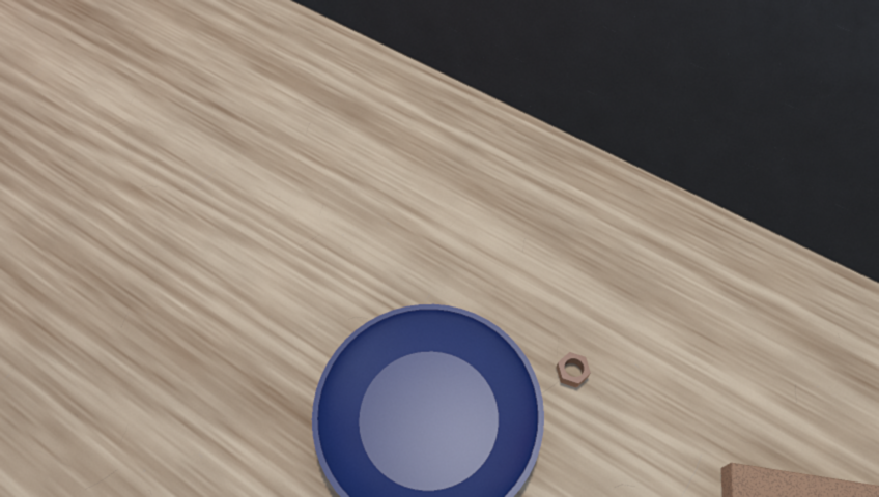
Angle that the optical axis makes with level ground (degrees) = 61 deg
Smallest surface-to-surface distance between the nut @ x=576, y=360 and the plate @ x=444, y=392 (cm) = 2.0 cm
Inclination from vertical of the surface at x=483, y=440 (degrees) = 90 deg
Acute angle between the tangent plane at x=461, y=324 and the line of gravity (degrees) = 48 deg
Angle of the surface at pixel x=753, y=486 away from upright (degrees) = 90 deg
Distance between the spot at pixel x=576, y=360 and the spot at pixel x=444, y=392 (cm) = 9.1 cm
